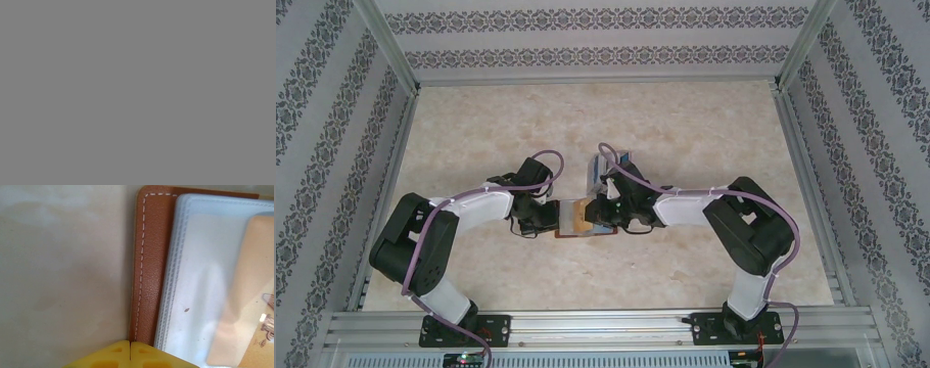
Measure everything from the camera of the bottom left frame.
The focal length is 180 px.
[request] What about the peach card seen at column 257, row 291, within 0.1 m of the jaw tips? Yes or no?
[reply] yes
